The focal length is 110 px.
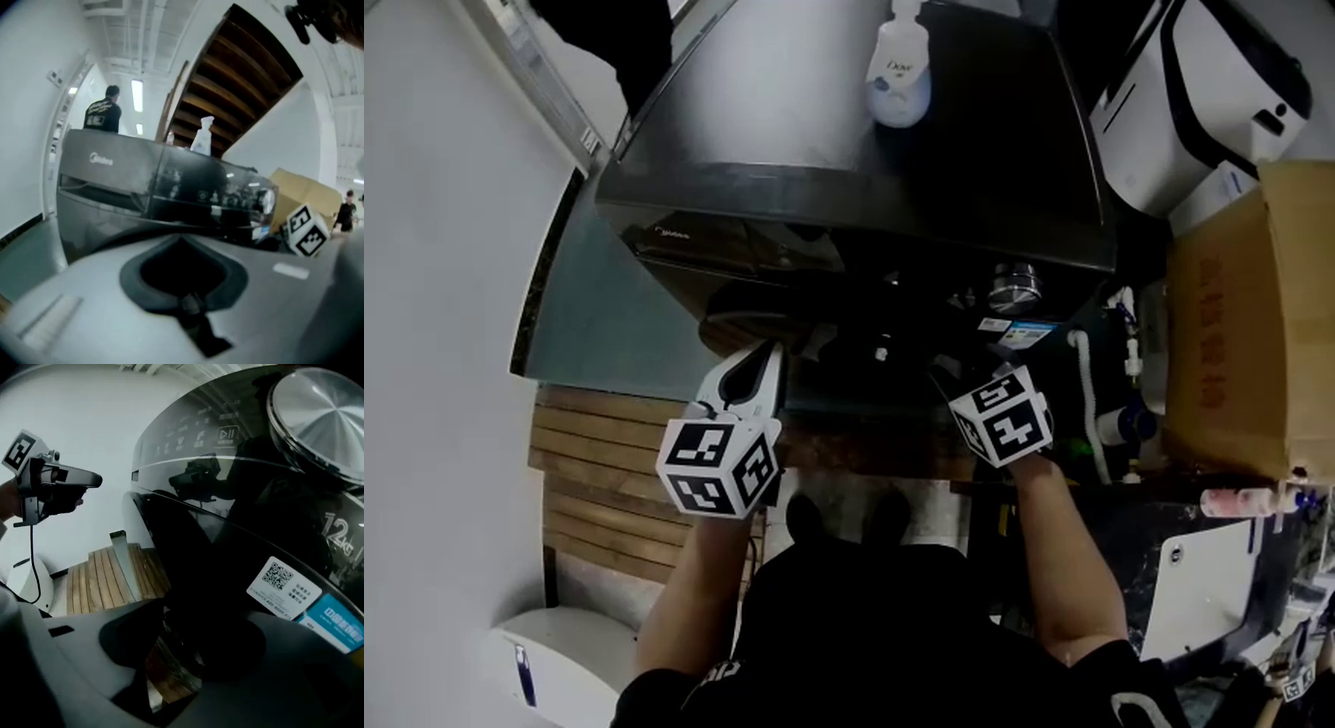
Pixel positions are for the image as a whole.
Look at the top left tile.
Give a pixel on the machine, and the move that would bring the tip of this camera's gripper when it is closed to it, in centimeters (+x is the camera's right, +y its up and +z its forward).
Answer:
(128, 177), offset (-9.2, 6.0, 5.4)

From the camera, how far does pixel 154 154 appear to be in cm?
17.1

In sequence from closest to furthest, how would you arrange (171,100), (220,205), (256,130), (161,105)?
(220,205), (256,130), (171,100), (161,105)

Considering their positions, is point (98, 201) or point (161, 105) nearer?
point (98, 201)

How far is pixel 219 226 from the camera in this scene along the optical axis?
20.7cm

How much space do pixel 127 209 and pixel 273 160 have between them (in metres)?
1.685

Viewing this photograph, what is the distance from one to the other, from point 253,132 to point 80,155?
2.067 m

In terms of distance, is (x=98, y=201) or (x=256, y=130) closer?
(x=98, y=201)

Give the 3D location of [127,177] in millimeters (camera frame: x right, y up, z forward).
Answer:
(-89, 8, 163)

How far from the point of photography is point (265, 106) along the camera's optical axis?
116.4 cm

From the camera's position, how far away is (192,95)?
1.197 metres

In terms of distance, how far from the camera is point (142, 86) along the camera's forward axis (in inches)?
58.40

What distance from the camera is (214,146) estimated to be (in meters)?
2.001

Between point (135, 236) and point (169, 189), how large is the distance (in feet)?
0.344

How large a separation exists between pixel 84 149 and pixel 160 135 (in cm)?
178.9

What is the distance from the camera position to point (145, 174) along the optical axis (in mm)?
169

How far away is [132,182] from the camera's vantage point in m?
0.165

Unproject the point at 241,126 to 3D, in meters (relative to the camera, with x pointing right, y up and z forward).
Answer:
(1.006, 0.943, 1.569)
